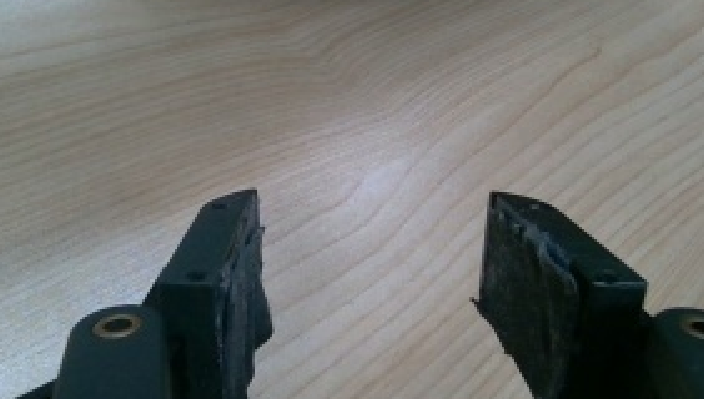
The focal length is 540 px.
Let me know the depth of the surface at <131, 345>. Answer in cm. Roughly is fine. approximately 6 centimetres
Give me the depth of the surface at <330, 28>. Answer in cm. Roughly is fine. approximately 21 centimetres
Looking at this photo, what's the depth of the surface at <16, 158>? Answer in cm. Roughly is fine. approximately 14 centimetres
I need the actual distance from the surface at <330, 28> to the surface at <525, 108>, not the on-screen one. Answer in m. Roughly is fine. approximately 0.08 metres
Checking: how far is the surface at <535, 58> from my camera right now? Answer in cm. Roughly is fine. approximately 24 centimetres
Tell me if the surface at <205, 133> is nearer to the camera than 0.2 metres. yes
